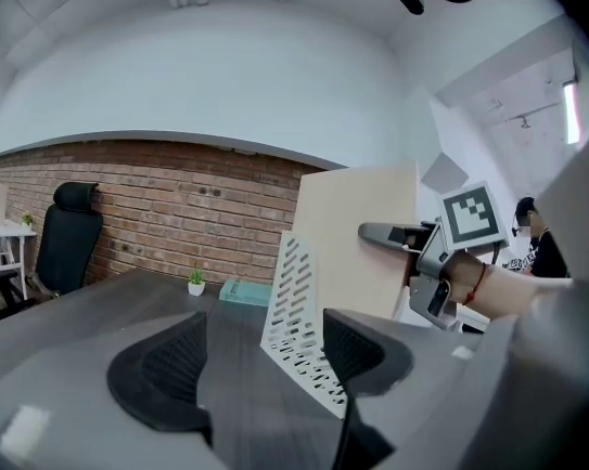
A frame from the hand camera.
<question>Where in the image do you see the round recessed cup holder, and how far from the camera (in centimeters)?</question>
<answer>No round recessed cup holder in view, so I can't say.</answer>
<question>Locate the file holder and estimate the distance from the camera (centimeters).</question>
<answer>(x=294, y=307), 32.8 centimetres</answer>
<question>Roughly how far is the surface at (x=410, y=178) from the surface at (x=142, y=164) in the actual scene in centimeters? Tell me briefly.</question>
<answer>Straight-line distance, the surface at (x=410, y=178) to the surface at (x=142, y=164): 107.2 centimetres.</answer>
